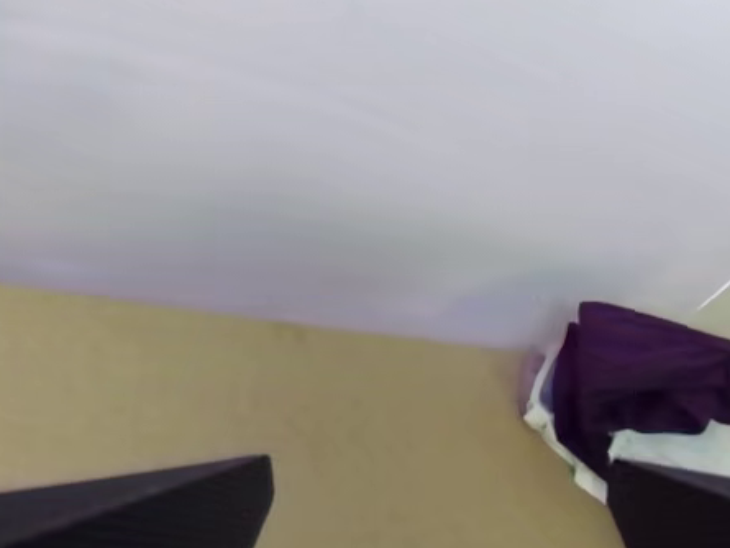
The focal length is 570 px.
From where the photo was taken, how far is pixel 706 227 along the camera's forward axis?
2.768ft

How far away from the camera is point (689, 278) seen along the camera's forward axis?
3.186ft

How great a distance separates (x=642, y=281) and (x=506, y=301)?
0.287 m

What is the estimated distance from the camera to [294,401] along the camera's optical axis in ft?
1.830

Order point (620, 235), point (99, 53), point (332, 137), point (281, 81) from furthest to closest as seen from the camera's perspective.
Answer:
point (620, 235) > point (332, 137) > point (281, 81) > point (99, 53)

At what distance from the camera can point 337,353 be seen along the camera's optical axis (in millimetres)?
630

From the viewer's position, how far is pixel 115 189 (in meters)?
0.526

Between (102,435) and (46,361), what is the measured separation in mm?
86

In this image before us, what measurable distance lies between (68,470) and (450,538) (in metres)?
0.376

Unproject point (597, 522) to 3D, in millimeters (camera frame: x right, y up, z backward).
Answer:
(303, -327, -650)

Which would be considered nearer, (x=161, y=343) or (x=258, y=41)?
(x=258, y=41)

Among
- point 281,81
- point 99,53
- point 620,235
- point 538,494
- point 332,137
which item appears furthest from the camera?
point 620,235

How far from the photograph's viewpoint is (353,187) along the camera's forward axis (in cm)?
61.1

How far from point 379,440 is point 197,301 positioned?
0.279 metres

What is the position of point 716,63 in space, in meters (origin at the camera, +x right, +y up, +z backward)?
(0.415, 0.271, -0.561)

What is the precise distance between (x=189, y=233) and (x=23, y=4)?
310 millimetres

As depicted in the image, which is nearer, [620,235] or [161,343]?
[161,343]

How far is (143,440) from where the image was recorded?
0.448 m

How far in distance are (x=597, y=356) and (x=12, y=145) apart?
27.52 inches

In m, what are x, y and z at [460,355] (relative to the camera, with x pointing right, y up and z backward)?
(0.126, -0.108, -0.741)

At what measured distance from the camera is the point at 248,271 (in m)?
0.665

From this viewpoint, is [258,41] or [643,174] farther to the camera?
[643,174]

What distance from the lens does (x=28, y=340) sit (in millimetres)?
446
